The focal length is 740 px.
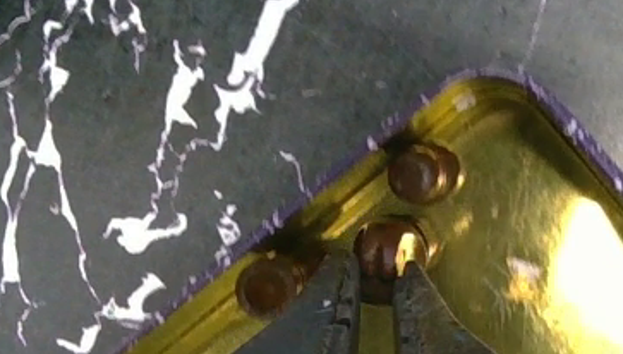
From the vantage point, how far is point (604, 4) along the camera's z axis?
16.8 centimetres

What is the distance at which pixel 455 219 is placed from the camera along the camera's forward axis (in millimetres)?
175

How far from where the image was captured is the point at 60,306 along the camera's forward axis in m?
0.210

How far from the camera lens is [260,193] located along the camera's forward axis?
7.61 inches

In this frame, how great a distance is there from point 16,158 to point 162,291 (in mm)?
56

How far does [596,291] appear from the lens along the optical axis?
16.6cm

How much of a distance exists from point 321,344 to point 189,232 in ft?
0.356

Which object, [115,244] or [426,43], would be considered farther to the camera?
[115,244]

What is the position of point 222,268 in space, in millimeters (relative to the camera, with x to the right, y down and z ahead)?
(-22, 24, 196)

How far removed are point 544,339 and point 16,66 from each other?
158 millimetres

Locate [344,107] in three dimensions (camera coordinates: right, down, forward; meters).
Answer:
(0.009, -0.017, 0.186)

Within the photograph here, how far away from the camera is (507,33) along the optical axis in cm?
17.5

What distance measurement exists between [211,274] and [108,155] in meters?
0.043

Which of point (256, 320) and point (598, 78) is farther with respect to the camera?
point (256, 320)

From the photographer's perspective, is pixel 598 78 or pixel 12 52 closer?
pixel 598 78

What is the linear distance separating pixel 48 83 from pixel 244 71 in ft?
0.185

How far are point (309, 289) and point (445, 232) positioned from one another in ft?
0.205

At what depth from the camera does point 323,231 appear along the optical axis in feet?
0.616

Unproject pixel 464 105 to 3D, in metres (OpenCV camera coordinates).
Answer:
(0.037, -0.017, 0.177)

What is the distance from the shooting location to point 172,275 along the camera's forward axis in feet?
0.658

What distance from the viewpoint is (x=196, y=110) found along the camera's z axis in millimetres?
198
